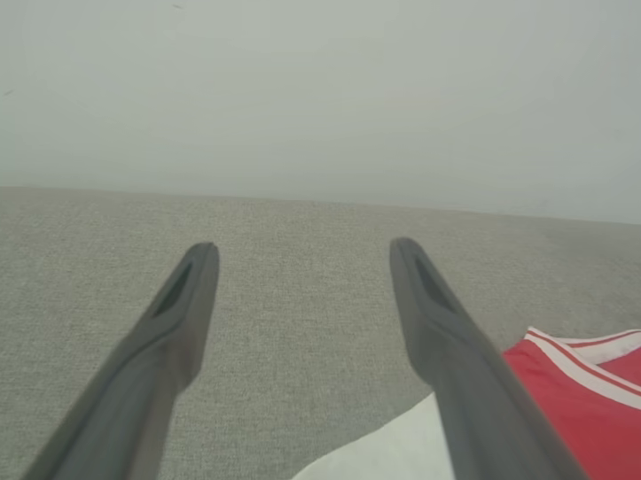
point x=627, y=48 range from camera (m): 0.575
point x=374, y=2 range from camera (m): 0.511
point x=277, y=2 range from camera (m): 0.500
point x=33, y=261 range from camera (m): 0.322
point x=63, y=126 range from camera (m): 0.554
